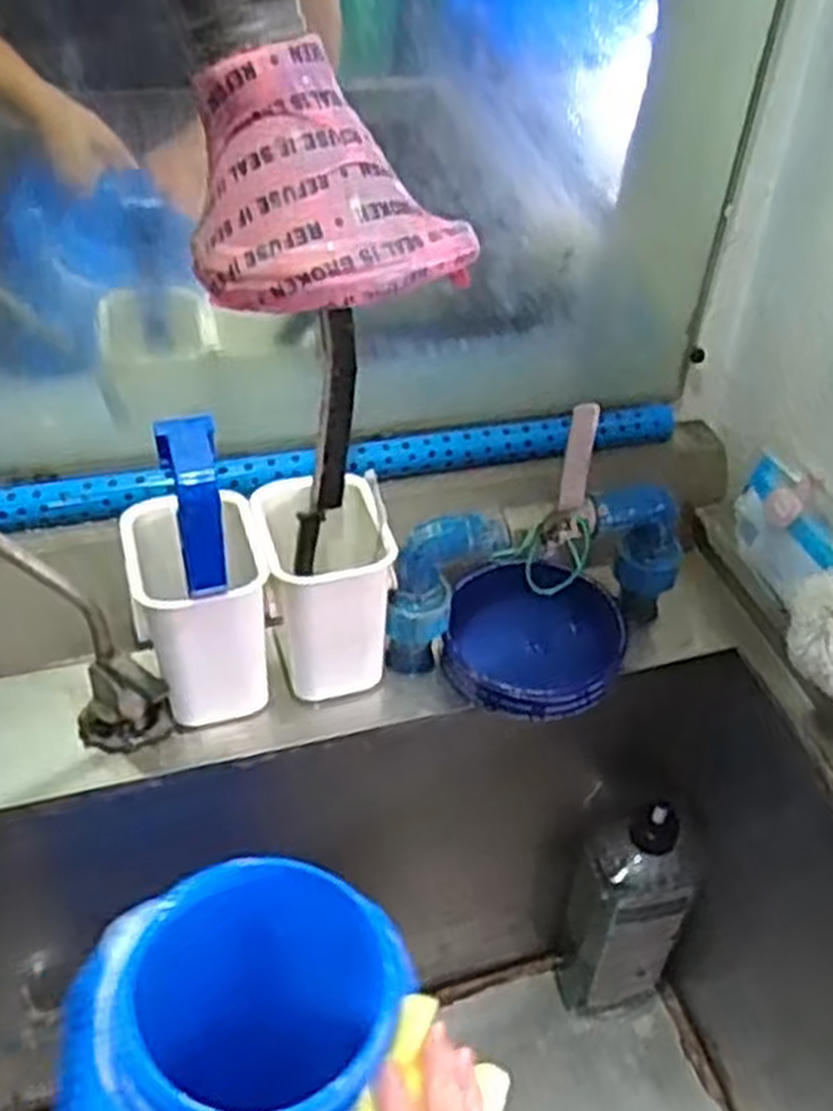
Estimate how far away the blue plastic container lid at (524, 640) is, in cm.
66.8
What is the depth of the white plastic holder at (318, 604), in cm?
62.2
